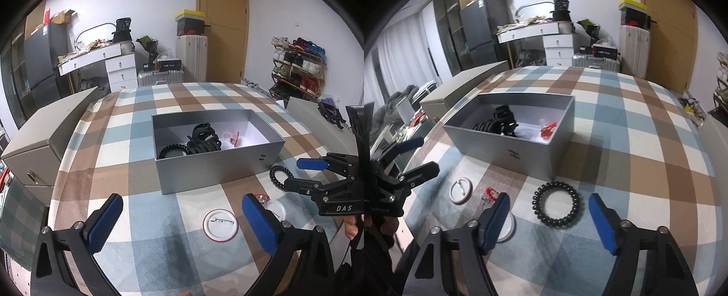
I'm trying to figure out how much farther back point (492, 55) is than the open grey box near (509, 148). Any idea (centimeters)? -> 129.8 centimeters.
Between the checked cloth near (648, 136) and point (447, 107), what's closest to the camera? -> The checked cloth near (648, 136).
Tell which is farther away: the white round badge near (461, 190) or the red trinket near (490, 193). -> The white round badge.
Which one is deeper in the image, point (497, 67) or point (573, 151)? -> Point (497, 67).
Would point (655, 246) be more than 2 centimeters from the camera in this shot? -> Yes.
Would you say point (621, 198) sits under 10 centimeters away from the camera? -> No.
20 centimeters: is point (514, 266) farther than that from the camera? -> No.
